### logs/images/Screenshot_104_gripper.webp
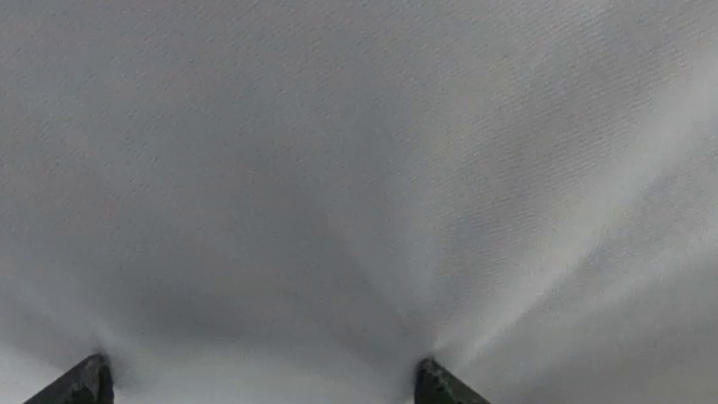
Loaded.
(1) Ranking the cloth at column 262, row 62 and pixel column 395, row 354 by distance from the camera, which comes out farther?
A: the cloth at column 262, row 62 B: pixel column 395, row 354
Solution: B
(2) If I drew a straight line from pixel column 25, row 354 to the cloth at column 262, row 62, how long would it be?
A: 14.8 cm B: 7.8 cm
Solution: B
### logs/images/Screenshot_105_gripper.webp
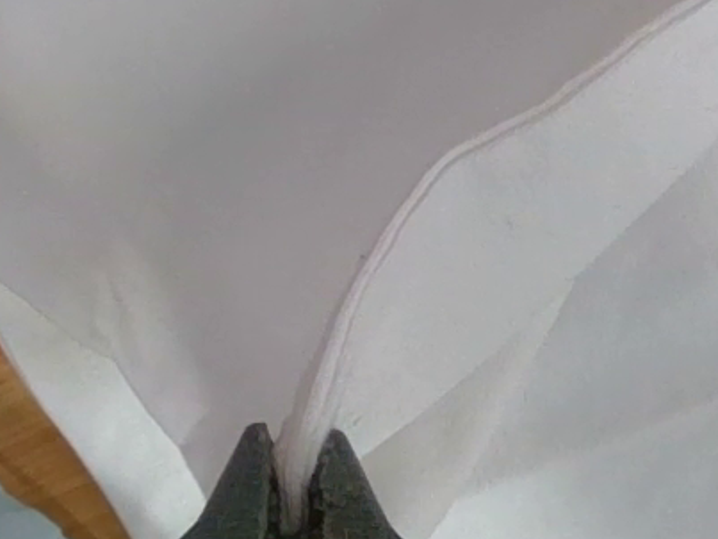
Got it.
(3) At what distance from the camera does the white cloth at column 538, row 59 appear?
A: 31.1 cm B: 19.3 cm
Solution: B
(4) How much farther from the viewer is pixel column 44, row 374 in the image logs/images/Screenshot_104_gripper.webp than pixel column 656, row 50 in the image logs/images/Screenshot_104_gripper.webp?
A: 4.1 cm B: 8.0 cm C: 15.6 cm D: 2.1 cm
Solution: A
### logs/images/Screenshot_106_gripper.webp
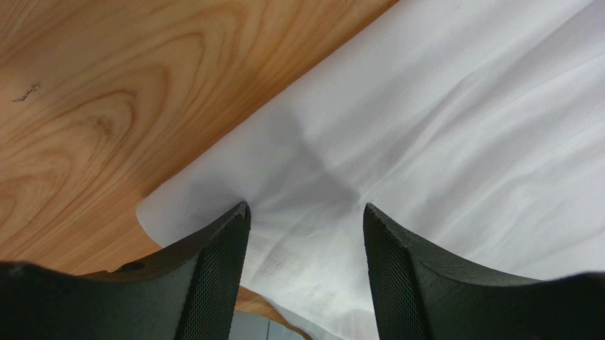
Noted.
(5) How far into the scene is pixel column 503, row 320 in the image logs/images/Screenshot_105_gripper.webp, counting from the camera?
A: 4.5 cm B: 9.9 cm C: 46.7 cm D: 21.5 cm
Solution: D
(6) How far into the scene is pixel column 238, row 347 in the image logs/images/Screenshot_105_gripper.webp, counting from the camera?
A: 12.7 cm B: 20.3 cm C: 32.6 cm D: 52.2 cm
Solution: B
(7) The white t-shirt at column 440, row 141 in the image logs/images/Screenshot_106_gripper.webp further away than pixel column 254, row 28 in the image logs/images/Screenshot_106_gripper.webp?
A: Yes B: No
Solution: A
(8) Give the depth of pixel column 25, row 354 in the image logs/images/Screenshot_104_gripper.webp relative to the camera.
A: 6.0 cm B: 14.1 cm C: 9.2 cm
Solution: B
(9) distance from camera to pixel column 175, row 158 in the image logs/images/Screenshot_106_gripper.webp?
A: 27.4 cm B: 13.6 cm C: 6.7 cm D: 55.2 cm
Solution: B
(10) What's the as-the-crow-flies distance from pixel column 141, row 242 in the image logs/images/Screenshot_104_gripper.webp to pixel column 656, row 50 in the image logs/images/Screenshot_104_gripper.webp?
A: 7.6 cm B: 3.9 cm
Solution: A
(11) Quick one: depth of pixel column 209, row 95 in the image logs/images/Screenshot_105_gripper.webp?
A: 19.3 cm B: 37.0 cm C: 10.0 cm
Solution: A
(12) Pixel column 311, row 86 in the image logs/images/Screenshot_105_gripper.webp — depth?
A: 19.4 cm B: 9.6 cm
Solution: A
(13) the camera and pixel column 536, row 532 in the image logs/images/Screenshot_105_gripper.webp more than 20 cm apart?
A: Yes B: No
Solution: A
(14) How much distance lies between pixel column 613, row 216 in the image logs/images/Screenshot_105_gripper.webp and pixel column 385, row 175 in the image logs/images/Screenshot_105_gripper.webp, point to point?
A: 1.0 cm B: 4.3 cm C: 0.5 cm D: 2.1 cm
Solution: B
